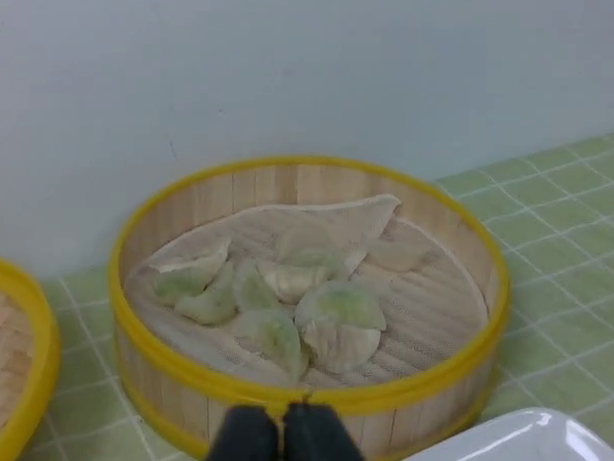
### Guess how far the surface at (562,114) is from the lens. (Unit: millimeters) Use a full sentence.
The surface at (562,114) sits 858 mm from the camera.

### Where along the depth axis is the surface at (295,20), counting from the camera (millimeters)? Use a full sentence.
The depth of the surface at (295,20) is 661 mm.

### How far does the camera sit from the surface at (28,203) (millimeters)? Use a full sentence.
The picture puts the surface at (28,203) at a depth of 639 mm.

